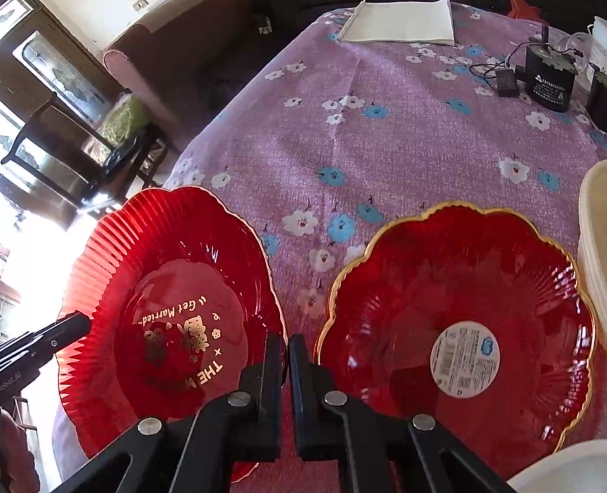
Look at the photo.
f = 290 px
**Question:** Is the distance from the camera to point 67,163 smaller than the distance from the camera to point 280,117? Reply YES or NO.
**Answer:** NO.

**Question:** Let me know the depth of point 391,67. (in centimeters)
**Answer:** 27.6

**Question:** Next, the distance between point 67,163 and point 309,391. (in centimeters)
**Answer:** 154.2

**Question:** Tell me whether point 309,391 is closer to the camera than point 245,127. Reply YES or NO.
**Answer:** YES.

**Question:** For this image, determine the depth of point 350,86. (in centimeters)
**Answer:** 27.9

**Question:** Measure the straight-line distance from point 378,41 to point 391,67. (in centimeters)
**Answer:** 9.3

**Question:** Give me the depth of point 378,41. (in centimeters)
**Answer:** 31.9

